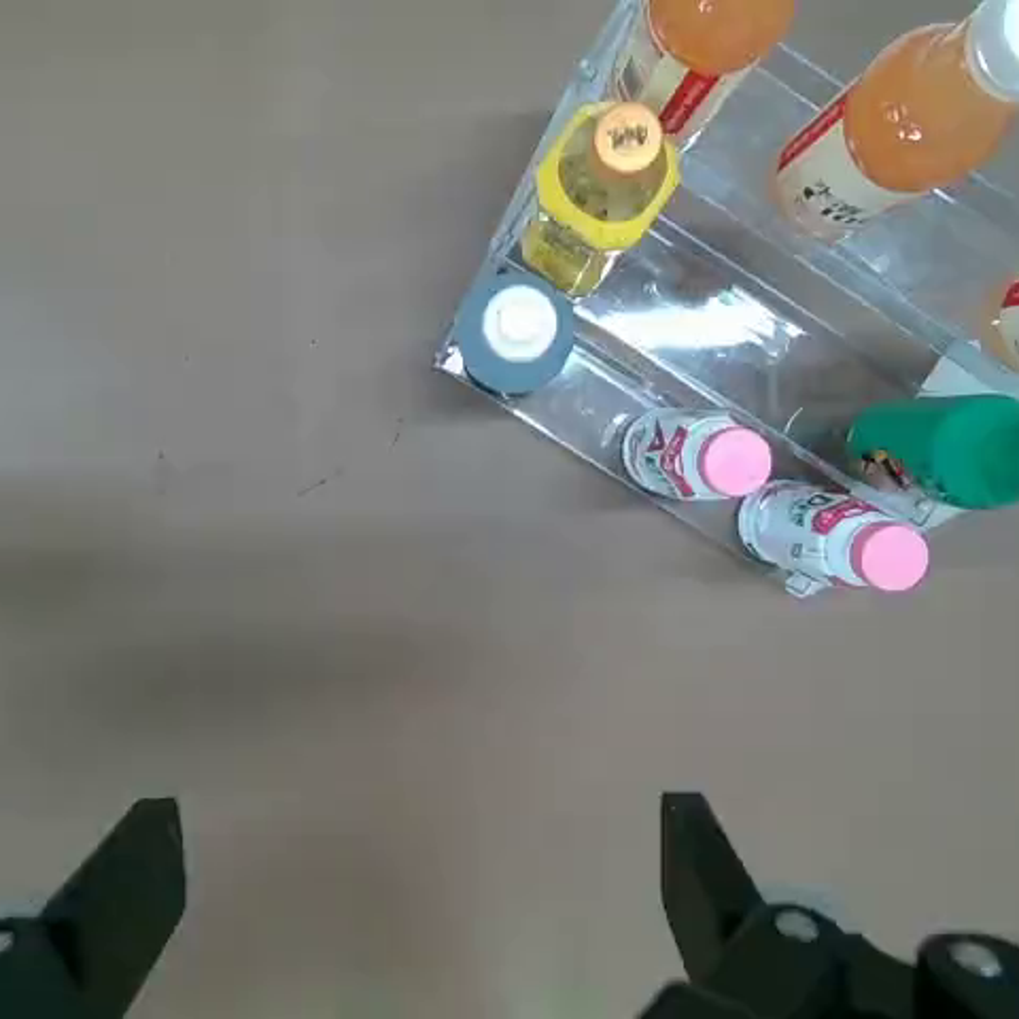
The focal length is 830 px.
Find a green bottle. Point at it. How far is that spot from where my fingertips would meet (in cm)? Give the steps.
Where the fingertips would meet: pixel (428, 801), depth ≈ 15.6 cm
Green bottle: pixel (977, 451), depth ≈ 43.5 cm
Forward = object depth - fingertip depth = 43.5 - 15.6 = 27.9 cm
Right of the fingertips ≈ 27.7 cm
Down from the fingertips ≈ -8.8 cm
Straight-line distance = sqrt(forward^2 + right^2 + down^2) = sqrt(27.9^2 + 27.7^2 + (-8.8)^2) = 40.3 cm
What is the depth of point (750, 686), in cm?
68.5
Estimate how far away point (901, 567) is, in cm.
47.0
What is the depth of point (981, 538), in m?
0.668
